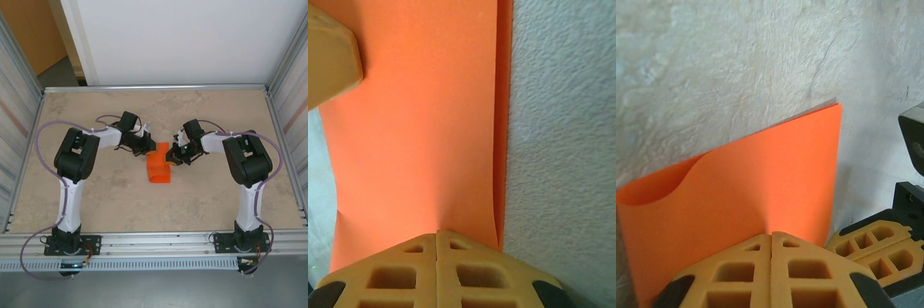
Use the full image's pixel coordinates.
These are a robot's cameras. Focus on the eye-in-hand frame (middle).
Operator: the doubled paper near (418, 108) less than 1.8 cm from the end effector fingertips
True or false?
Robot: false
